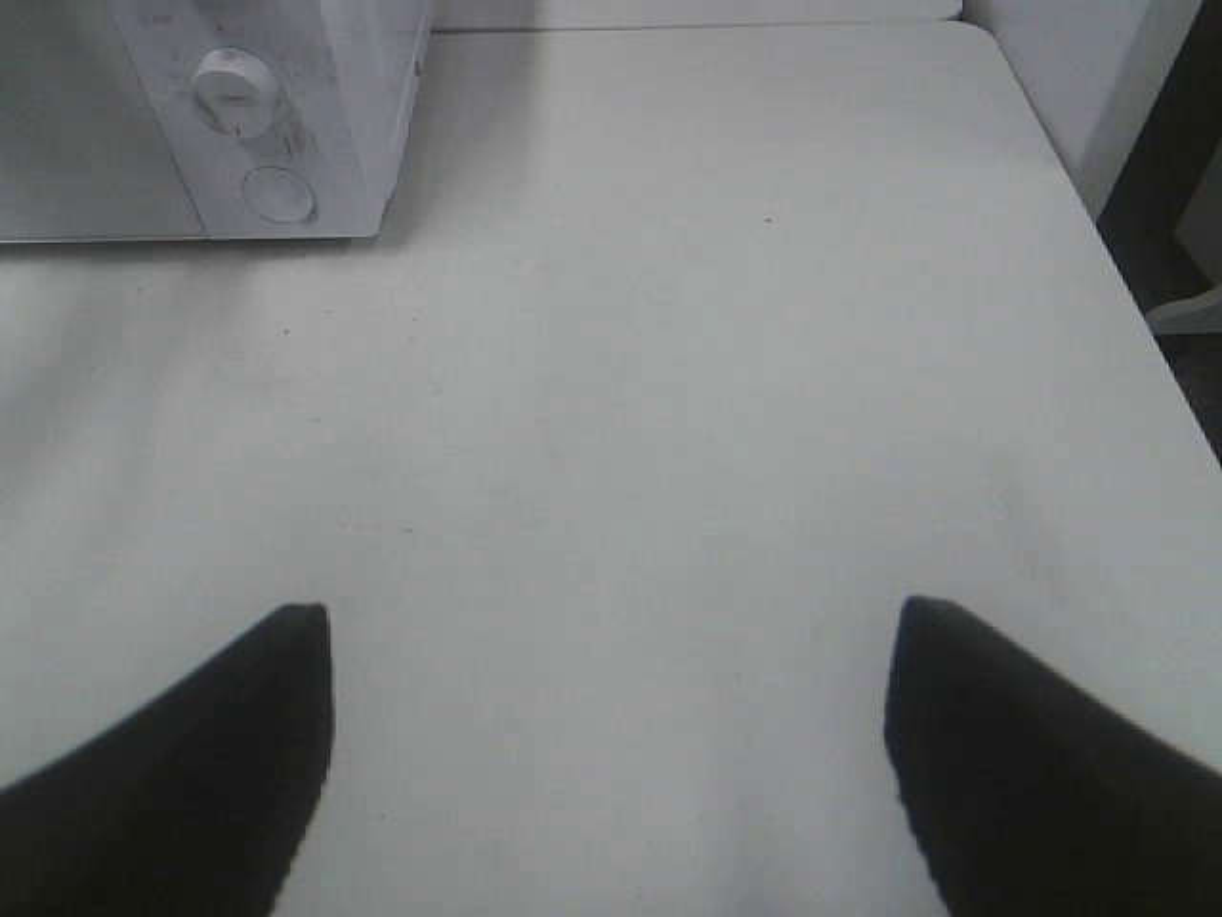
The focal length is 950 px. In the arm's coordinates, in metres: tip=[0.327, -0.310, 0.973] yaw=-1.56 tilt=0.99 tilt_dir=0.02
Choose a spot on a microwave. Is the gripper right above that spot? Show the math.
Microwave: pixel (163, 119)
Spot straight below the gripper: below the picture
Error right in the picture ≈ -0.209 m
Error up in the picture ≈ 0.344 m
Picture right, in the arm's axes = (cos(yaw), sin(yaw)) = (cos(-1.56), sin(-1.56)) = (0.011, -1.000)
Picture up, in the arm's axes = (-sin(yaw), cos(yaw)) = (1.000, 0.011)
Move = error right × picture right + error up × picture up = -0.209 × (0.011, -1.000) + 0.344 × (1.000, 0.011) = (0.342, 0.213) m
Target = tip + move = (0.327, -0.310) + (0.342, 0.213) = (0.669, -0.097) m
Distance to move = √(0.342² + 0.213²) = 0.403 m
Lined up (within 0.02 m)? 0.403 ≥ 0.02, so no
